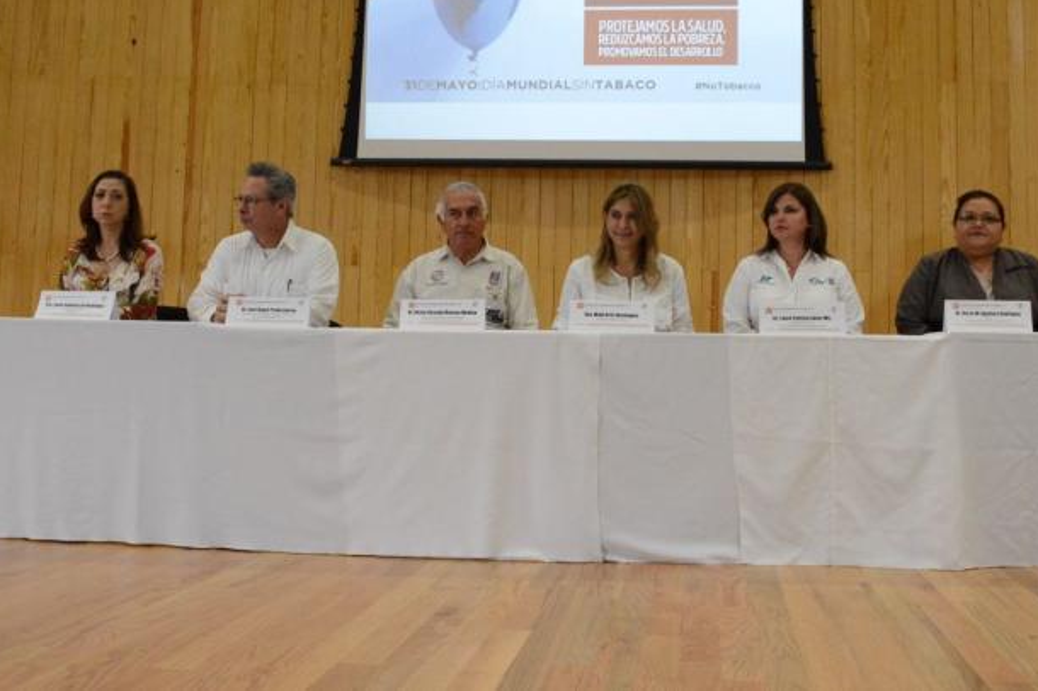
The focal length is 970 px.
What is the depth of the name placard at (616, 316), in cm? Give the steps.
Edge pixels: (566, 316), (654, 318)
True size ≈ 22.9 cm
Size in pixels = √((654 − 566)² + (318 − 316)²) = 88 px
Distance = focal length × true size ÷ size in pixels = 970 × 22.9 ÷ 88 = 252.4 cm
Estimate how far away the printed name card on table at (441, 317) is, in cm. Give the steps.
Edge pixels: (398, 315), (486, 315)
True size ≈ 23.3 cm
Size in pixels = 486 − 398 = 88 px
Distance = focal length × true size ÷ size in pixels = 970 × 23.3 ÷ 88 = 256.8 cm
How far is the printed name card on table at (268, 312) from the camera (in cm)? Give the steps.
Edge pixels: (226, 311), (310, 313)
True size ≈ 22.3 cm
Size in pixels = √((310 − 226)² + (313 − 311)²) = 84 px
Distance = focal length × true size ÷ size in pixels = 970 × 22.3 ÷ 84 = 257.5 cm
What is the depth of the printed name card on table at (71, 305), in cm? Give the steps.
Edge pixels: (35, 307), (119, 309)
True size ≈ 22.4 cm
Size in pixels = √((119 − 35)² + (309 − 307)²) = 84 px
Distance = focal length × true size ÷ size in pixels = 970 × 22.4 ÷ 84 = 258.7 cm
